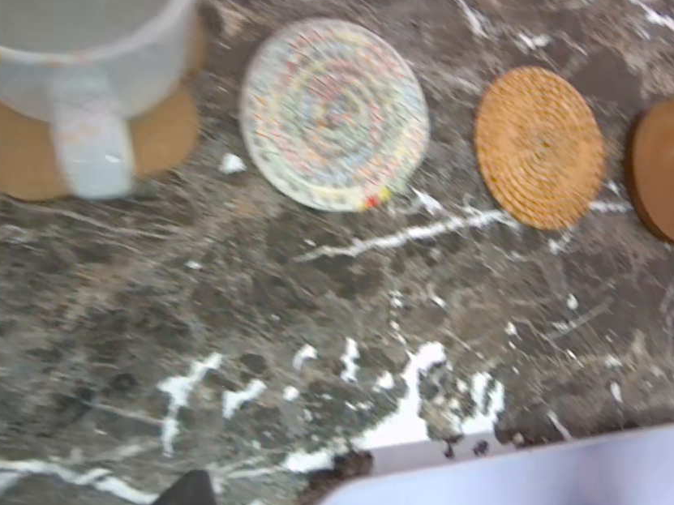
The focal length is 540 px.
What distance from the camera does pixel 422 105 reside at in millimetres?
328

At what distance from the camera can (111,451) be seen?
0.942ft

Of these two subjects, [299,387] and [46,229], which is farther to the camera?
[299,387]

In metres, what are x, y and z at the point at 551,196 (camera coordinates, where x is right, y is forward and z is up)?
(0.145, 0.348, 0.035)

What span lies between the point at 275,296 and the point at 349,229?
5.2 cm

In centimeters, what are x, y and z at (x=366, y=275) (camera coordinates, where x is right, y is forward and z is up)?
(1.9, 32.0, -1.1)

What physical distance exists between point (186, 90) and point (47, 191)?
73 mm

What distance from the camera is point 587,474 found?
34.3 cm

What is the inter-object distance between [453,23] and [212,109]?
0.161 metres

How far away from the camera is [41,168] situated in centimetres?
28.0

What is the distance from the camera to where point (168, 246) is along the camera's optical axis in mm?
297

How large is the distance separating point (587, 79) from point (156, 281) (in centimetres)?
30.8

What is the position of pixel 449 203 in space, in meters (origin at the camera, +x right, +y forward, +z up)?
(0.071, 0.336, 0.029)

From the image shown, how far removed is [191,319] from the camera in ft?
0.977

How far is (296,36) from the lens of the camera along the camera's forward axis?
1.020 feet

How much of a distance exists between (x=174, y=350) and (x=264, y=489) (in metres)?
0.078

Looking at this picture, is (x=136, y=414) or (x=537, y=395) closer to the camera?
(x=136, y=414)

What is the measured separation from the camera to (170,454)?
29.2 centimetres

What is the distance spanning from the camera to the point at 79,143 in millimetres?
202

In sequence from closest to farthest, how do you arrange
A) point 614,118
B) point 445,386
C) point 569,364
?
1. point 445,386
2. point 569,364
3. point 614,118

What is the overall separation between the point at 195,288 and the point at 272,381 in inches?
2.28

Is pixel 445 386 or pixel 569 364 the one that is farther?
pixel 569 364

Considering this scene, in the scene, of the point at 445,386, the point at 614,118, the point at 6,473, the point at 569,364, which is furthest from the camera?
the point at 614,118
